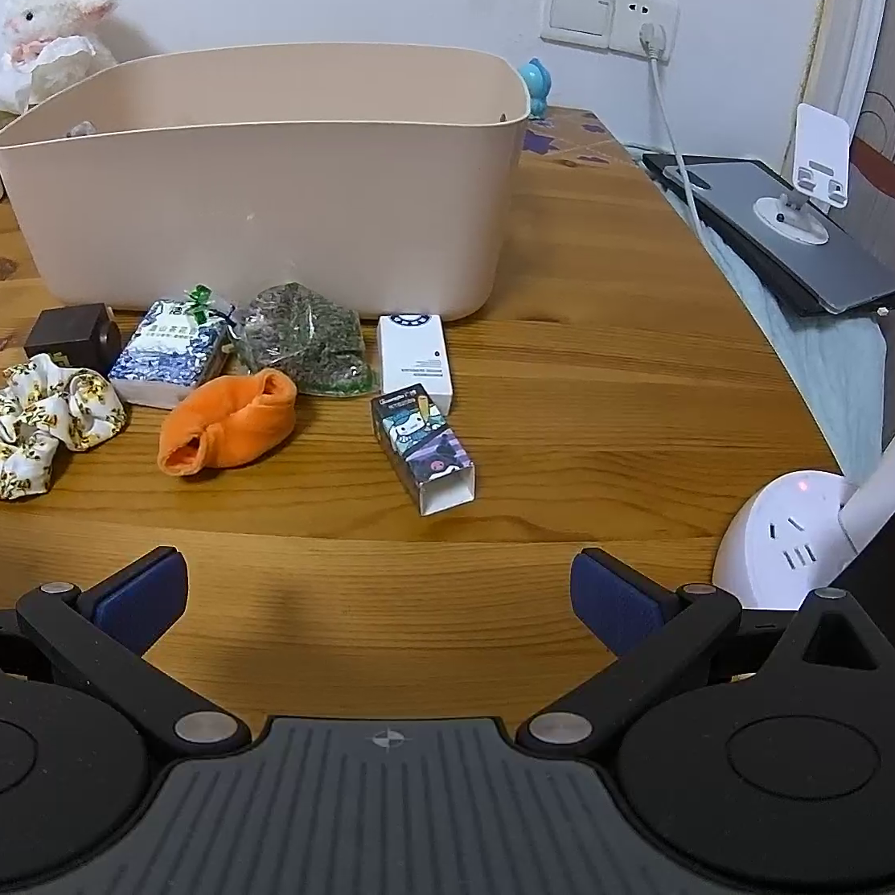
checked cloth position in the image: no checked cloth in this image
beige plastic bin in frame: yes
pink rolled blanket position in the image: not in frame
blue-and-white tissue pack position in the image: (174, 357)
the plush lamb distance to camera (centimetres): 50.1
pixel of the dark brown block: (74, 337)
